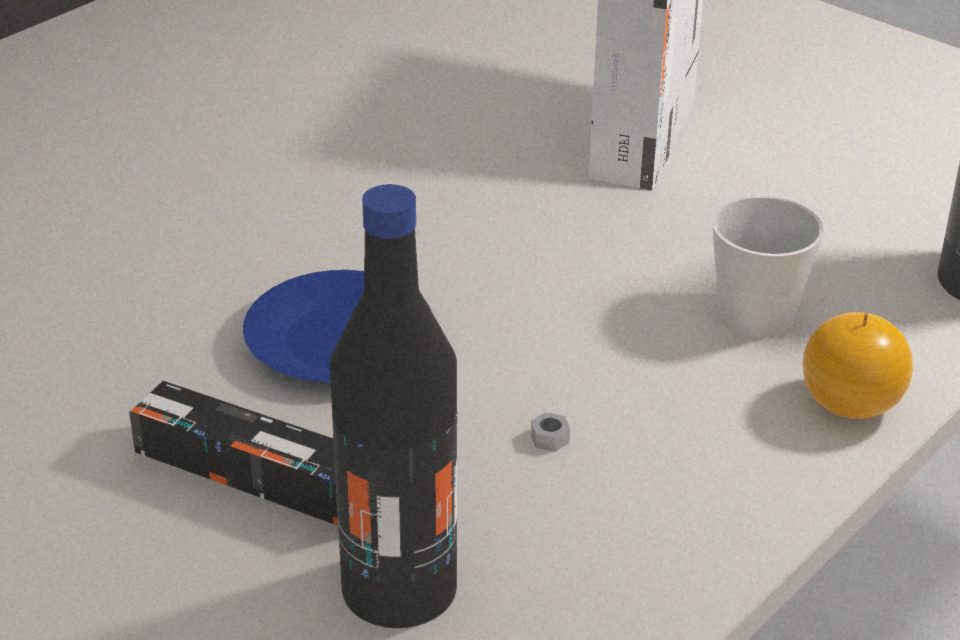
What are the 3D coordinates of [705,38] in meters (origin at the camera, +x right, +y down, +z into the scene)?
(0.233, -0.291, 1.777)

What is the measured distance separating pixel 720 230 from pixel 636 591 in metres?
0.346

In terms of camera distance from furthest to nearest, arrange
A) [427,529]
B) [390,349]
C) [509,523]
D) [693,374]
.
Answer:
[693,374] > [509,523] > [427,529] > [390,349]

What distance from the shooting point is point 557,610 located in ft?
3.662

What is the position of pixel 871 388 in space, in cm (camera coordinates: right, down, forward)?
(28.1, 4.9, 123.3)

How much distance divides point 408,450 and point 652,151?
0.577 meters

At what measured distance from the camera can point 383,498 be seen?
103.7 centimetres

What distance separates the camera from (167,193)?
1524 millimetres

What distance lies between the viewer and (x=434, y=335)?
100.0 cm

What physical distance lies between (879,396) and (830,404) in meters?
0.036

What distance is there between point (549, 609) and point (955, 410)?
375mm

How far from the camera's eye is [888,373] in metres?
1.233

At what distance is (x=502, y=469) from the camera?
1.228 metres

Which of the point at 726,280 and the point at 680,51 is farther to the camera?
the point at 680,51

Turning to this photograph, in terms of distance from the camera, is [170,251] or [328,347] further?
[170,251]

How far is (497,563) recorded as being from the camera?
3.775 ft

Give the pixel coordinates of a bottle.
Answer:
(395,432)

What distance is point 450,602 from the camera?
1.118 meters

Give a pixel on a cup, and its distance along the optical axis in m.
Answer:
(758, 278), 1.315 m
